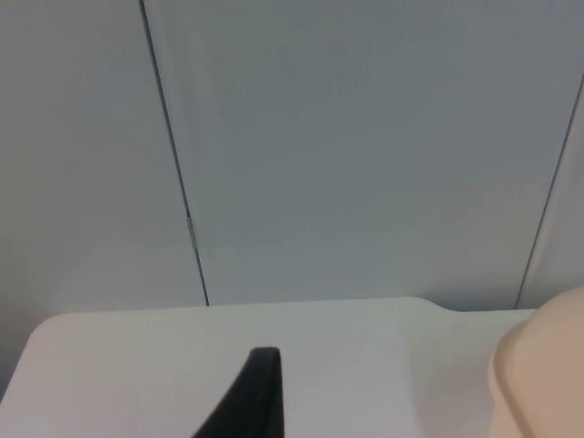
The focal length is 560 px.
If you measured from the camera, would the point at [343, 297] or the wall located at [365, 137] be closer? the wall located at [365, 137]
